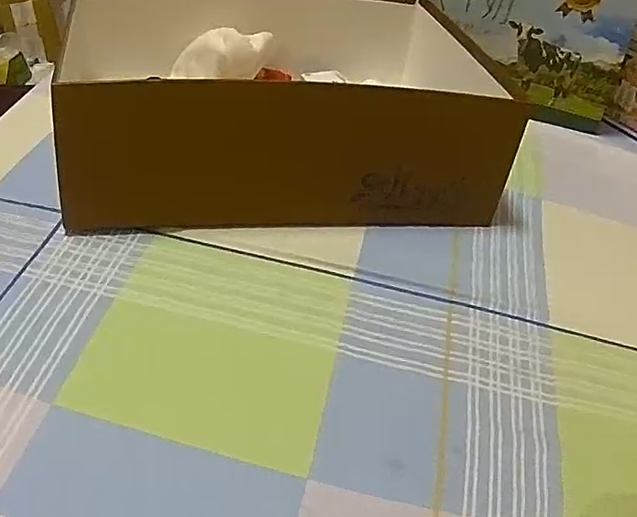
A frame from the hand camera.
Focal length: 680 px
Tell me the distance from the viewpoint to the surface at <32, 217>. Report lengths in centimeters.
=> 49.1 cm.
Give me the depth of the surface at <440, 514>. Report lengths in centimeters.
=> 34.3 cm.
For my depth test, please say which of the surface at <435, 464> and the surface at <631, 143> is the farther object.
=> The surface at <631, 143>.
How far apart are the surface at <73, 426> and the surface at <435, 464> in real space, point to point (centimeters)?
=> 20.4 cm.
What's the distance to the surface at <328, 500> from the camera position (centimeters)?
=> 34.0 cm.
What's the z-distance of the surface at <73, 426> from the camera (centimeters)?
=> 34.8 cm.
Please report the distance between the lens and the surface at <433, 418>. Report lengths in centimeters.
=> 39.7 cm.
